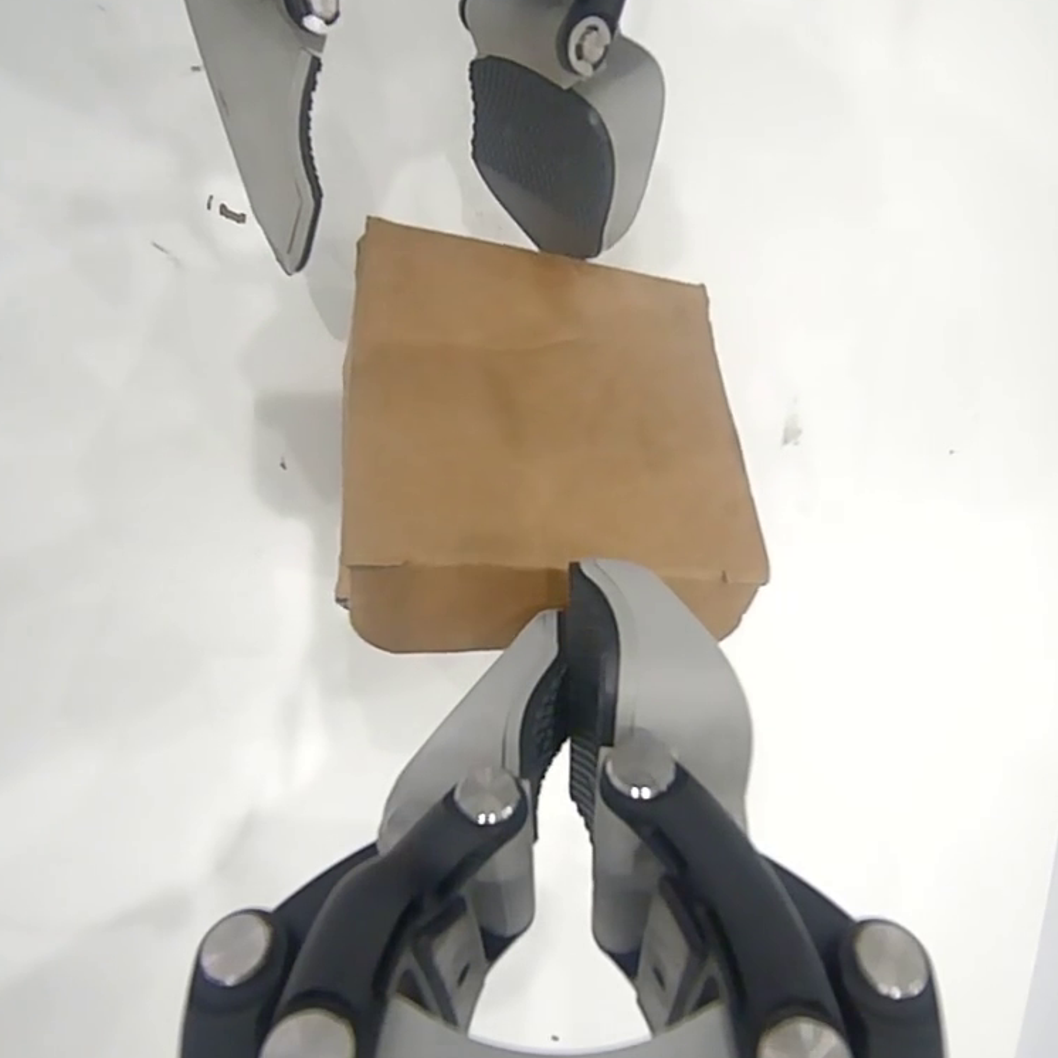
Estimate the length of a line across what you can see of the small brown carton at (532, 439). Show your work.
Real span ≈ 7.7 cm
Edge pixels: (342, 434), (739, 446)
Span in the image = √((739 - 342)² + (446 - 434)²) = 397 px
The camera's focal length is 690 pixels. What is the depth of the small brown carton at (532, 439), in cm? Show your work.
Depth = focal length × real span / span in the image = 690 × 7.7 / 397 = 13.4 cm
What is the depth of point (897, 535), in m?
0.286
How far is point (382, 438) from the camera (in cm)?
11.8
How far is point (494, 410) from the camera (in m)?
0.126
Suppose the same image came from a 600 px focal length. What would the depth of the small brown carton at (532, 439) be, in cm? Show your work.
Depth = focal length × real span / span in the image = 600 × 7.7 / 397 = 11.6 cm
